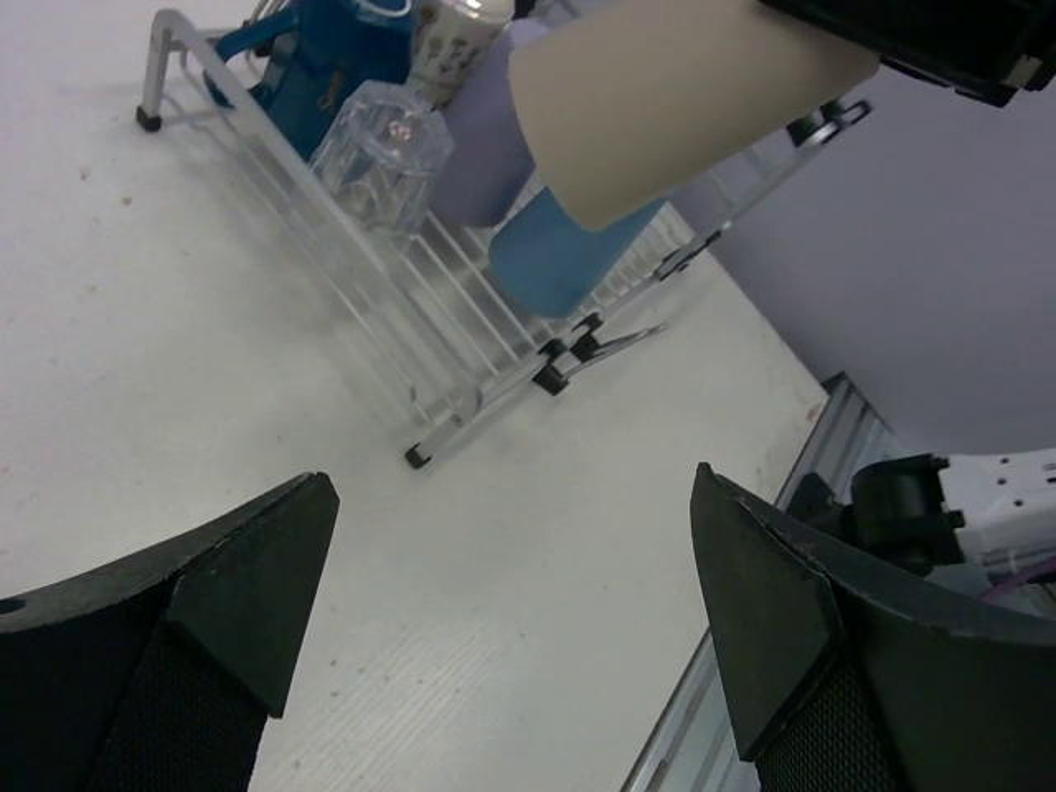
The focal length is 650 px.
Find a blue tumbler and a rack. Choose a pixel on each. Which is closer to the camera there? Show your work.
Blue tumbler: at (548, 263), depth ≈ 46.4 cm
Rack: at (456, 362), depth ≈ 36.8 cm
Compare the depths: 36.8 < 46.4
Answer: rack
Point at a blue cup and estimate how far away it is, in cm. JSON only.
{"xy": [332, 45], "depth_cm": 36.8}
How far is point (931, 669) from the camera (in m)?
0.067
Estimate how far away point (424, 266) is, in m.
0.510
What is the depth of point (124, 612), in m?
0.077
